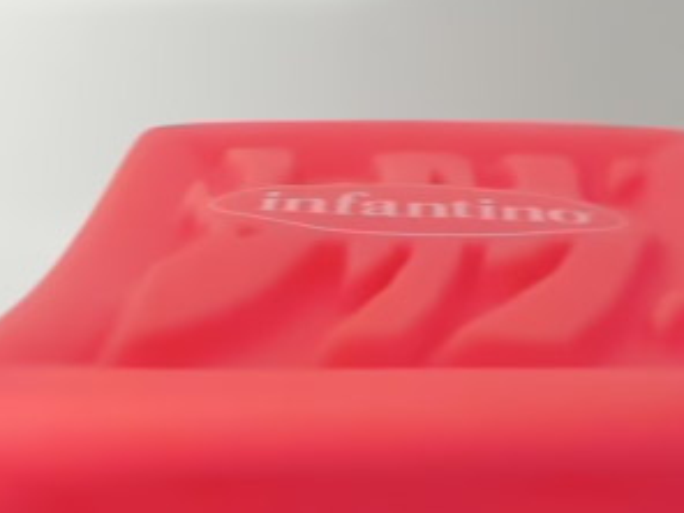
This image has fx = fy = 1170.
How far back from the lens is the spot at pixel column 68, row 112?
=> 0.205 meters.
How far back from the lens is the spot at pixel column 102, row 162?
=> 0.207 meters.
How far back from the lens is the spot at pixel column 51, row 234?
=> 0.214 meters.
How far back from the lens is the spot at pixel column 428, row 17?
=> 0.193 meters.
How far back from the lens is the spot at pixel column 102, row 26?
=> 0.198 meters.
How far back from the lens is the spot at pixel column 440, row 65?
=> 0.196 meters.
